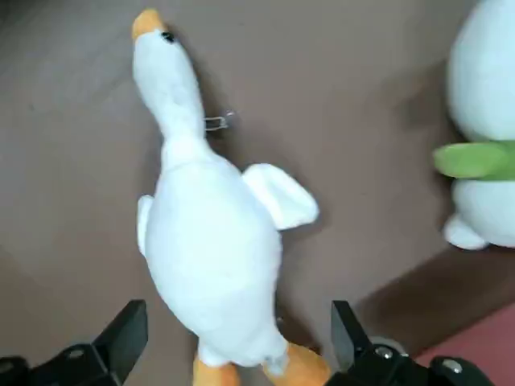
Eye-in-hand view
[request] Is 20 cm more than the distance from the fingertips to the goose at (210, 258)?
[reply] yes
